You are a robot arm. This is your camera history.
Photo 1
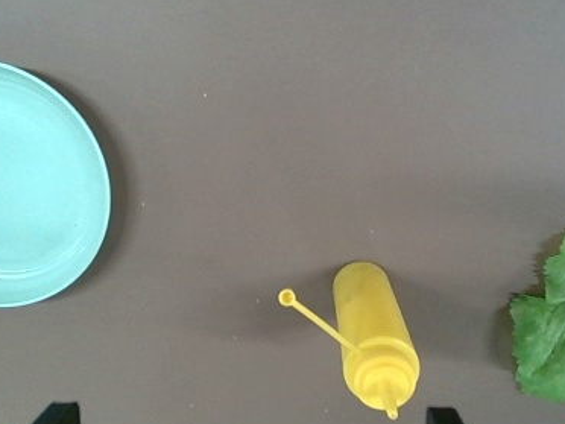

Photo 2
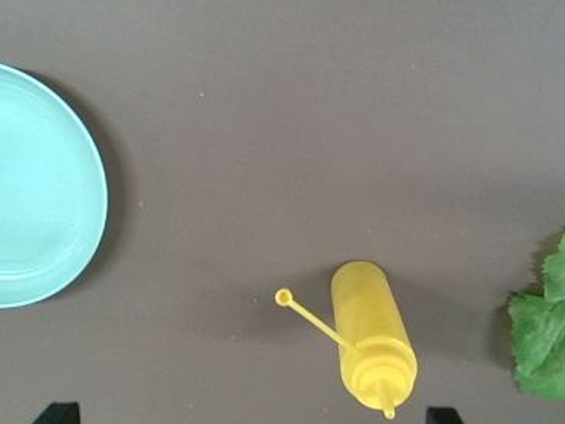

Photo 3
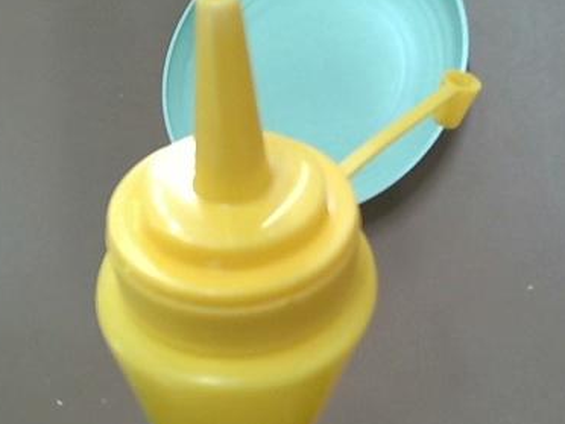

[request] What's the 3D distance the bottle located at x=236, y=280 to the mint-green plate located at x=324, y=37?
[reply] about 32.9 centimetres
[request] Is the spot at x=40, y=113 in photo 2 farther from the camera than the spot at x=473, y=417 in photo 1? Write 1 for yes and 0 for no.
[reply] 0
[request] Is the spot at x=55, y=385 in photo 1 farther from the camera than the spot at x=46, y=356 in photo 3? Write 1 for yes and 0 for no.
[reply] 1
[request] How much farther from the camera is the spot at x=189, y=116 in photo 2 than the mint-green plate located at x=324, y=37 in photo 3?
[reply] 8.2 centimetres
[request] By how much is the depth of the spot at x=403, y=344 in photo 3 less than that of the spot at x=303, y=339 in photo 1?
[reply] 18.6 centimetres
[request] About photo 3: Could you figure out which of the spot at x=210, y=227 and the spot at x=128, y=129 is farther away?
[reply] the spot at x=128, y=129
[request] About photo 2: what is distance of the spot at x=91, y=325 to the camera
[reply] about 51.7 centimetres
